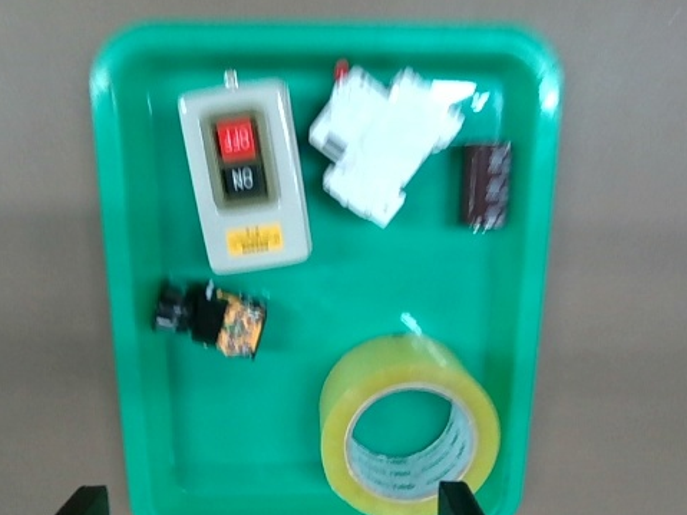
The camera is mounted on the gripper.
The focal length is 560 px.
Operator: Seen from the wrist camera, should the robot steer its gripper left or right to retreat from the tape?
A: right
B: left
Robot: B
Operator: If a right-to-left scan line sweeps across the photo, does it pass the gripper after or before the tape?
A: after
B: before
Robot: A
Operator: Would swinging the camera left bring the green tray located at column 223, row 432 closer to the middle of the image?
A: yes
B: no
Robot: A
